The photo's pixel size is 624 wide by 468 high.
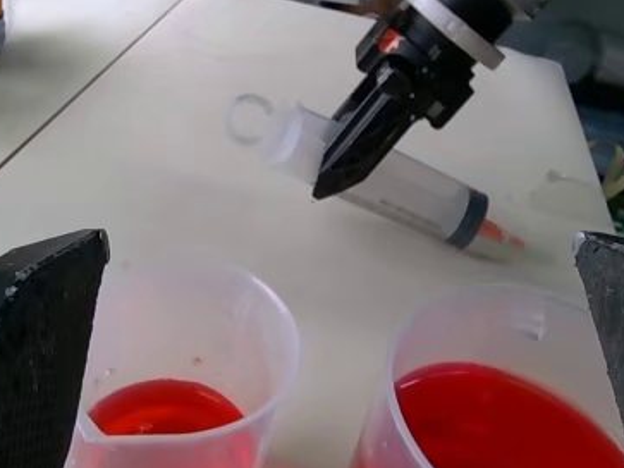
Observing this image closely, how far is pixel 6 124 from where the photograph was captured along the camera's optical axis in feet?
1.446

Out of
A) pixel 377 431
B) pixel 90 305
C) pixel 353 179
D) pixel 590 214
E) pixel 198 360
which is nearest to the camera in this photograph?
pixel 90 305

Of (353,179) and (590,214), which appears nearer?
(353,179)

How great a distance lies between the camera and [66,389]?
83 mm

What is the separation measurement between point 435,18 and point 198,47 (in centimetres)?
30.8

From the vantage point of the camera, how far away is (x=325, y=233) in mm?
410

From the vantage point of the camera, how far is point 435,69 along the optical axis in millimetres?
349

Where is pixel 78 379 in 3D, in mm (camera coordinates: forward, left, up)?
(88, 31, -19)

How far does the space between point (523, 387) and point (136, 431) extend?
0.139m

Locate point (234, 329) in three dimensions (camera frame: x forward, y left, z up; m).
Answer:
(0.244, 0.028, -0.034)

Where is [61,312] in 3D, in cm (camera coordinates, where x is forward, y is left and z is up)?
(8.2, 3.1, -1.0)

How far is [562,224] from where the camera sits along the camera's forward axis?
47.0 cm

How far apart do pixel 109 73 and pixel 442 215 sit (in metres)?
0.289

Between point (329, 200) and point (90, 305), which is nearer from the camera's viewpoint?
point (90, 305)

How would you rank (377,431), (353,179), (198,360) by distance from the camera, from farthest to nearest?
1. (353,179)
2. (198,360)
3. (377,431)

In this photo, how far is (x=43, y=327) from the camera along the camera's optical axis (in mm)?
76

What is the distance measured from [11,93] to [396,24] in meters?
0.284

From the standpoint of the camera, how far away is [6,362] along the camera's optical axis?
67 mm

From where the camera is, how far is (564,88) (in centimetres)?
67.4

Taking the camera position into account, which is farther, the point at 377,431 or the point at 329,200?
the point at 329,200

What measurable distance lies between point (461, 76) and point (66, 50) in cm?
34.0

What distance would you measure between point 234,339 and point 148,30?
442 mm

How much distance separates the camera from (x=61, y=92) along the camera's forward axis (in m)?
0.486
